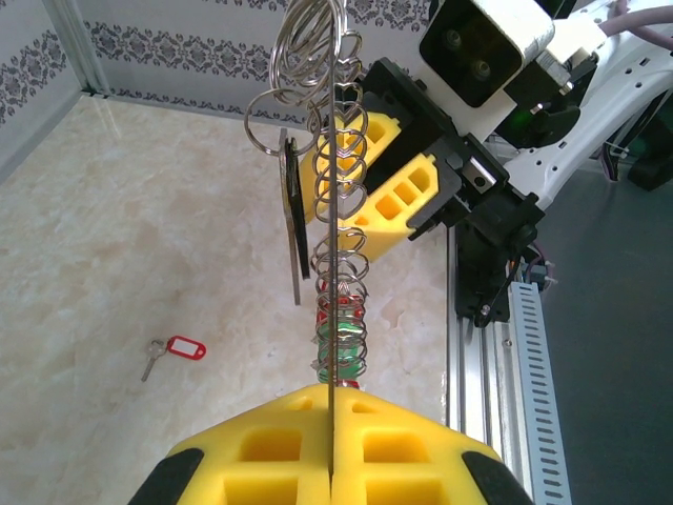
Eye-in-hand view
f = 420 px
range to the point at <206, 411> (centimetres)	46.3
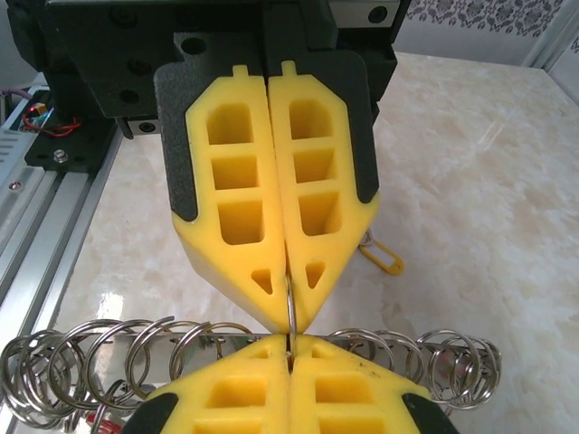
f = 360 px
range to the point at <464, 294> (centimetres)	33.7
